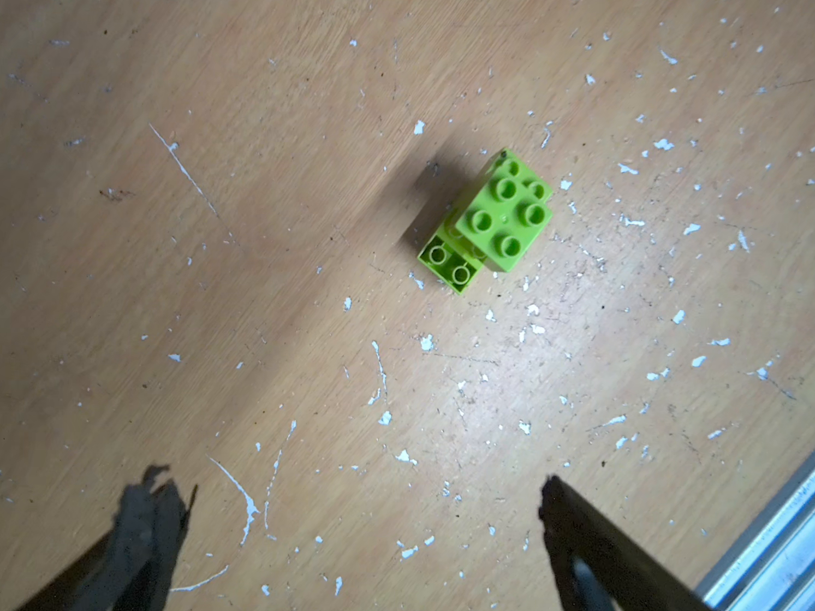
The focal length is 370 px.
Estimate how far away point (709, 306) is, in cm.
22.2
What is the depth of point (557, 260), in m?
0.22
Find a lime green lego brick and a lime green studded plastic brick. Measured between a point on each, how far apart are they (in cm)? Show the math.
Lime green lego brick: pixel (504, 216), depth ≈ 16.0 cm
Lime green studded plastic brick: pixel (450, 255), depth ≈ 20.5 cm
Offset in the image plane ≈ 1.7 cm
Depth offset = 20.5 - 16.0 = 4.5 cm
Total distance = sqrt(offset in the image plane^2 + depth offset^2) = sqrt(1.7^2 + 4.5^2) = 4.8 cm
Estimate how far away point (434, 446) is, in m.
0.23
